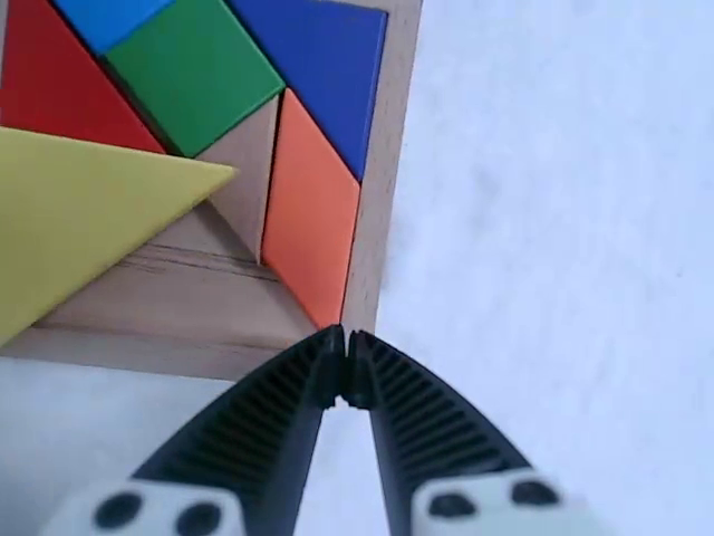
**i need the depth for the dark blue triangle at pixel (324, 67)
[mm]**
153 millimetres

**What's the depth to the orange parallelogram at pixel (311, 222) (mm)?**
157 millimetres

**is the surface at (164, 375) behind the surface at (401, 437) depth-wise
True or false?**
true

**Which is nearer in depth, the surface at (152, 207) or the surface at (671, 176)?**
the surface at (152, 207)

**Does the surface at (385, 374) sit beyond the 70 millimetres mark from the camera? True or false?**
true

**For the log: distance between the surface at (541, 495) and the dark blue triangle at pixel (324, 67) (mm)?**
127 millimetres

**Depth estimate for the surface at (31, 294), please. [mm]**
143 millimetres

